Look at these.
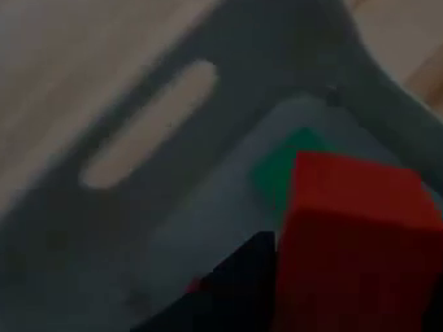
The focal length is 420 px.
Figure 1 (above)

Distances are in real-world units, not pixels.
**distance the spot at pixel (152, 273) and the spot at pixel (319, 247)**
Roughly 12.8 cm.

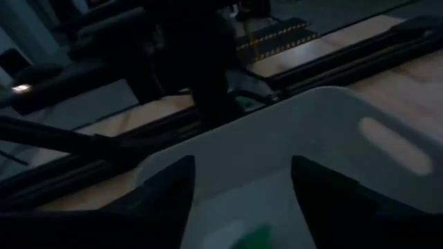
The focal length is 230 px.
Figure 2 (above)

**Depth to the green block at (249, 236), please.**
Roughly 18.1 cm.

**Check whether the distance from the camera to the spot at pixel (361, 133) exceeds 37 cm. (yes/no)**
No.

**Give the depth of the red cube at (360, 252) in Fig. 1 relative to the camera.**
Roughly 7.7 cm.

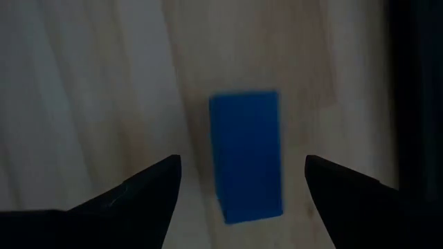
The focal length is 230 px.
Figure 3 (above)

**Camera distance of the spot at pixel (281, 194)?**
Roughly 9.6 cm.

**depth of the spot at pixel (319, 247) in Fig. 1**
Roughly 7.8 cm.

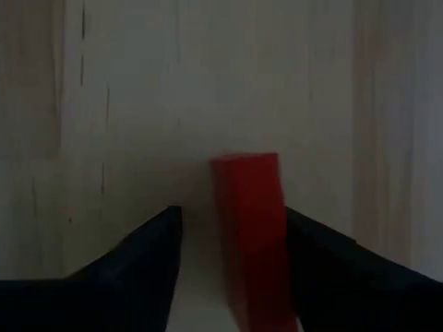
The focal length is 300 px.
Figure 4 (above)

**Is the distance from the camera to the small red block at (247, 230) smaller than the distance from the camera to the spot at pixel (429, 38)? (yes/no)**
Yes.

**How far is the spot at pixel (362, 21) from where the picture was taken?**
Roughly 11.8 cm.

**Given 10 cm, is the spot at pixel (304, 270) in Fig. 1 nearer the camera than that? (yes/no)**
Yes.

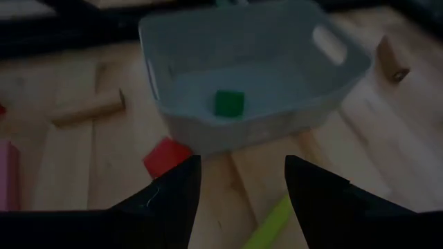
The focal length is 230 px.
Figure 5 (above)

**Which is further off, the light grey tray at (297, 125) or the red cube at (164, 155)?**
The light grey tray.

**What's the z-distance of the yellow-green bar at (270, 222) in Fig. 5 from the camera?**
Roughly 16.9 cm.

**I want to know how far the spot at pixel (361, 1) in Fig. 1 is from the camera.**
Roughly 20.7 cm.

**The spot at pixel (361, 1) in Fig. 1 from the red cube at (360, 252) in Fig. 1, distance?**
Roughly 17.1 cm.

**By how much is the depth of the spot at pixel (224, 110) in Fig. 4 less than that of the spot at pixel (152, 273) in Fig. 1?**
8.6 cm.

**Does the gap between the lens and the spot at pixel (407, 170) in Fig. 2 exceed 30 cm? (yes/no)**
No.

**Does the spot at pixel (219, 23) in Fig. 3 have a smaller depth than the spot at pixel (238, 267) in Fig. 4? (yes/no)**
No.

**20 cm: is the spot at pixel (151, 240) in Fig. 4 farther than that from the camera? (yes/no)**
No.

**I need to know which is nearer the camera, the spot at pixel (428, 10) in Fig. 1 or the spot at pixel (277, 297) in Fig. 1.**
The spot at pixel (277, 297) in Fig. 1.

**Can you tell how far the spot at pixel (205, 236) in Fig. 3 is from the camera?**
Roughly 12.8 cm.

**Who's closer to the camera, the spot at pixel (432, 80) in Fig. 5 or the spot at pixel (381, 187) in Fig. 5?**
The spot at pixel (381, 187) in Fig. 5.

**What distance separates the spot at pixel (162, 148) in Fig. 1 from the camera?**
Roughly 16.6 cm.

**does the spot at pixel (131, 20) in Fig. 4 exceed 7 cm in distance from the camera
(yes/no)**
Yes.

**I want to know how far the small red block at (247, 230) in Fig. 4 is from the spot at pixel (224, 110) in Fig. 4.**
Roughly 4.5 cm.

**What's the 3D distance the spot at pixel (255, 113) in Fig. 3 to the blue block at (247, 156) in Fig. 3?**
Roughly 1.8 cm.

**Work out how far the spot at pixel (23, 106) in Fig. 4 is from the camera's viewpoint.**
Roughly 9.2 cm.

